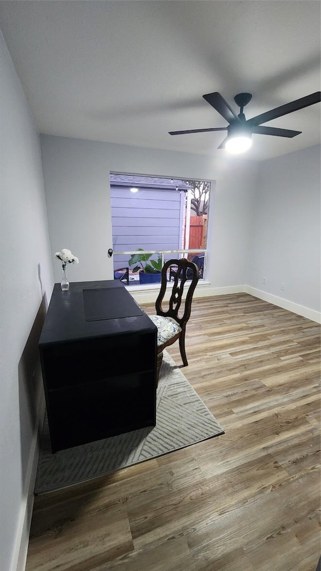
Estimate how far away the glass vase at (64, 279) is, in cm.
202.5
